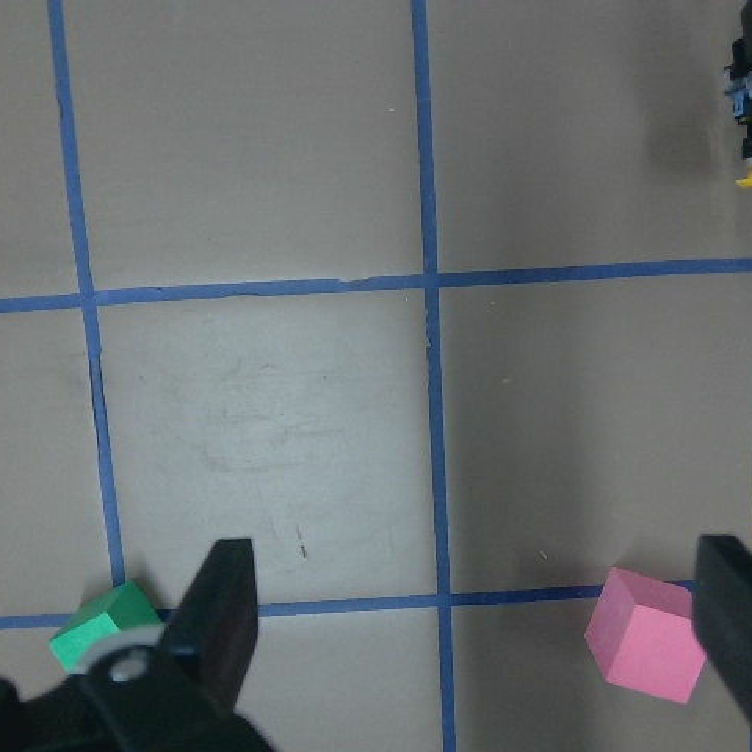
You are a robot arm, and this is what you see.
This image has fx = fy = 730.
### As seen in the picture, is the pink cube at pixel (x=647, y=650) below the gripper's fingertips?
yes

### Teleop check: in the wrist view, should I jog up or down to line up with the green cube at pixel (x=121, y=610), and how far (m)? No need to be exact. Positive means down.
+0.19

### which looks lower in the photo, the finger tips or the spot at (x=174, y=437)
the finger tips

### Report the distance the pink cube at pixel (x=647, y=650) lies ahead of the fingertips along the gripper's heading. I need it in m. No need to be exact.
0.30

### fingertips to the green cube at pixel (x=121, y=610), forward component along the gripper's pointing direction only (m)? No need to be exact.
0.31

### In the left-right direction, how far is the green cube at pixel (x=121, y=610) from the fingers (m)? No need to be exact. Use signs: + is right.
-0.23

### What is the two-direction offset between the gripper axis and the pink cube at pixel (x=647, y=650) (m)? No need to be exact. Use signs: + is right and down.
(+0.13, +0.21)

